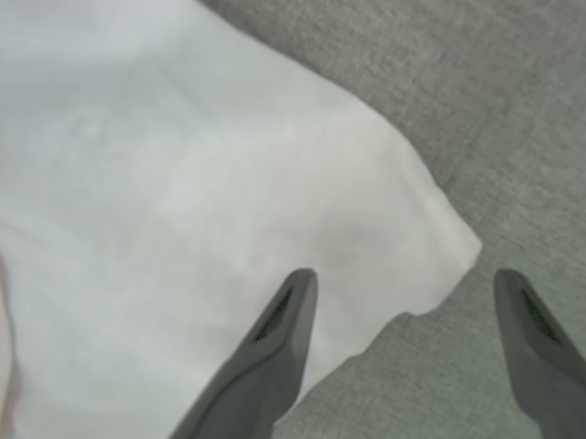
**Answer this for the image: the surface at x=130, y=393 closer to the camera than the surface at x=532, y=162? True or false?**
False

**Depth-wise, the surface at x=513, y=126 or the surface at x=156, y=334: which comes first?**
The surface at x=513, y=126

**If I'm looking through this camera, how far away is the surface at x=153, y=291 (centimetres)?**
11.8 centimetres

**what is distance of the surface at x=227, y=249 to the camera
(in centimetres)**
11.3 centimetres

